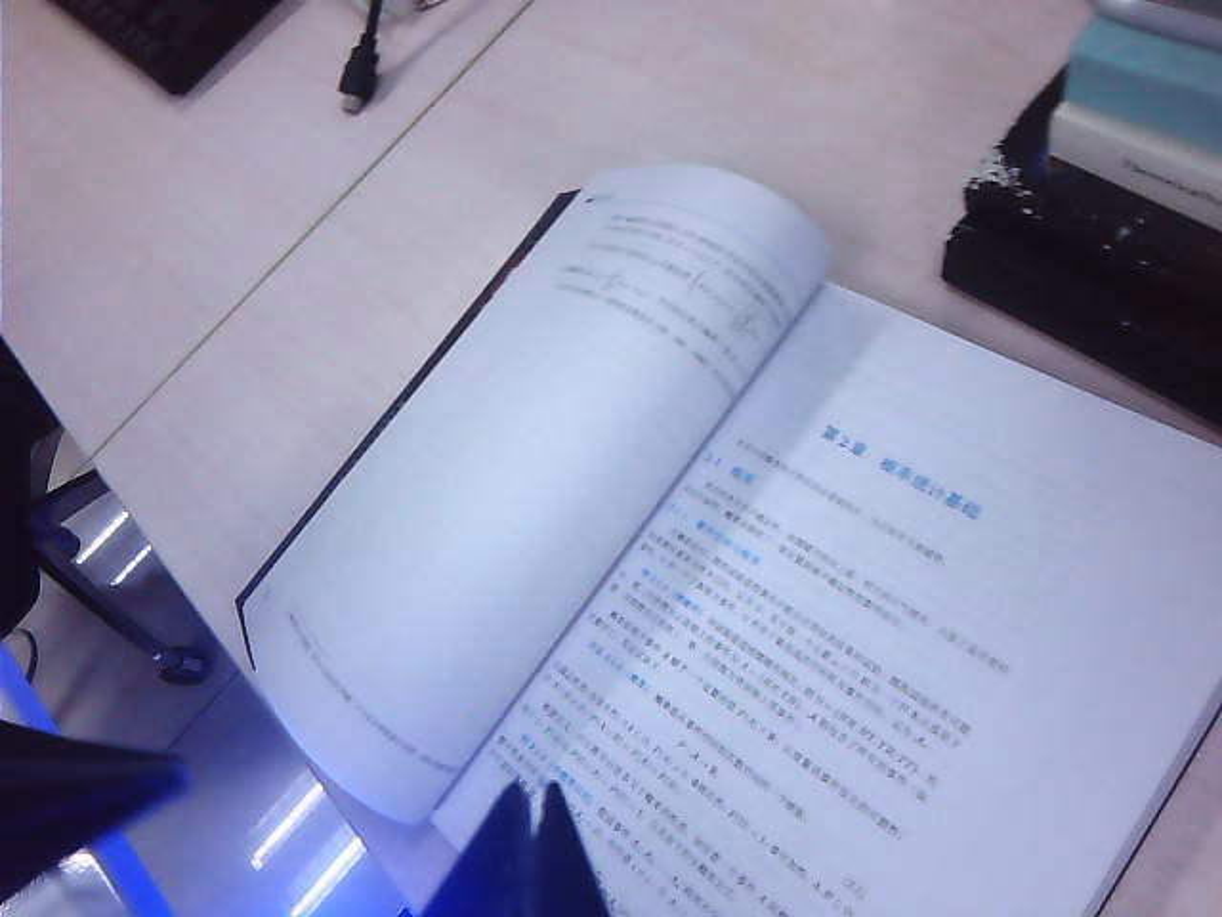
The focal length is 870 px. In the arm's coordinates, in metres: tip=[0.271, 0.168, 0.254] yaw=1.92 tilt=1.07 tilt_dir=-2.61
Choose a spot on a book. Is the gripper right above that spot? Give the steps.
Book: at (711, 545)
Going straight down, the gripper lands at: (813, 882)
Gap right in the image ~ -0.027 m
Gap up in the image ~ 0.111 m
Image right, in the arm's axes = (cos(yaw), sin(yaw)) = (cos(1.92), sin(1.92)) = (-0.342, 0.940)
Image up, in the arm's axes = (-sin(yaw), cos(yaw)) = (-0.940, -0.342)
Move = gap right * image right + gap up * image up = -0.027 * (-0.342, 0.940) + 0.111 * (-0.940, -0.342) = (-0.095, -0.063) m
New position = tip + move = (0.271, 0.168) + (-0.095, -0.063) = (0.176, 0.105) m
Length of the move = sqrt((-0.095)**2 + (-0.063)**2) = 0.114 m
Lined up (within 0.02 m)? 0.114 >= 0.02, so no
